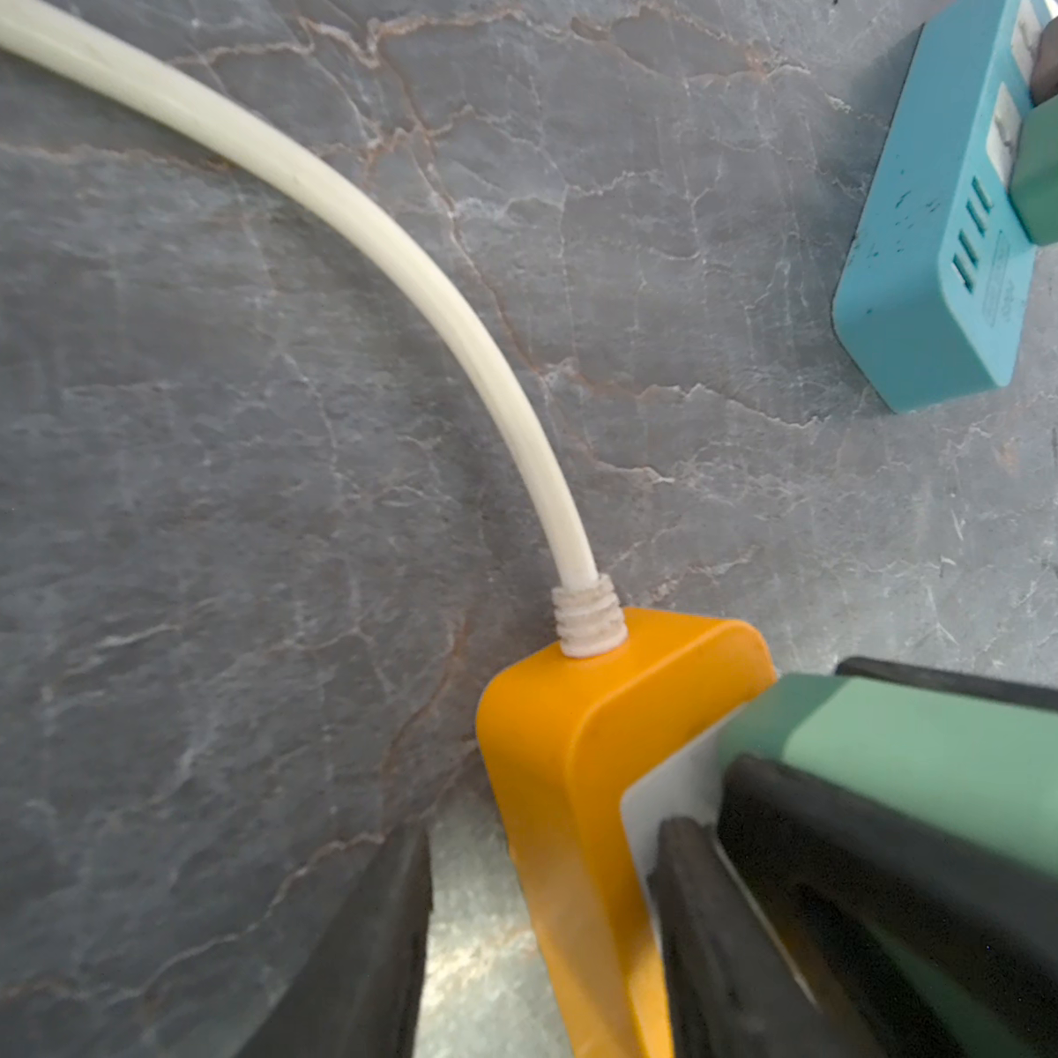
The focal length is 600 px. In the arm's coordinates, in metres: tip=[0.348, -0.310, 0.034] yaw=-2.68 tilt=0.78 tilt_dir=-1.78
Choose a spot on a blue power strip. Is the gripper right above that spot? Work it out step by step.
Blue power strip: pixel (927, 274)
Going straight down, the gripper lands at: (465, 821)
Gap right in the image ≈ 0.124 m
Gap up in the image ≈ 0.121 m
Image right, in the arm's axes = (cos(yaw), sin(yaw)) = (cos(-2.68), sin(-2.68)) = (-0.895, -0.445)
Image up, in the arm's axes = (-sin(yaw), cos(yaw)) = (0.445, -0.895)
Move = gap right * image right + gap up * image up = 0.124 * (-0.895, -0.445) + 0.121 * (0.445, -0.895) = (-0.057, -0.163) m
Target = tip + move = (0.348, -0.310) + (-0.057, -0.163) = (0.291, -0.473) m
Length of the move = sqrt((-0.057)^2 + (-0.163)^2) = 0.173 m
Lined up (within 0.02 m)? 0.173 >= 0.02, so no
